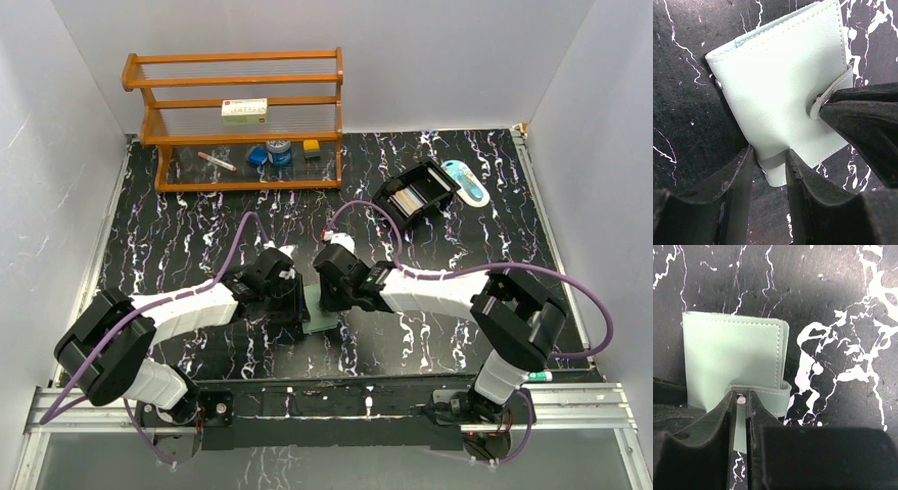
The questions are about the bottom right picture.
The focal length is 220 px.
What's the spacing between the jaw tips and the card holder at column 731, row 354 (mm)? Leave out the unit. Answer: 29
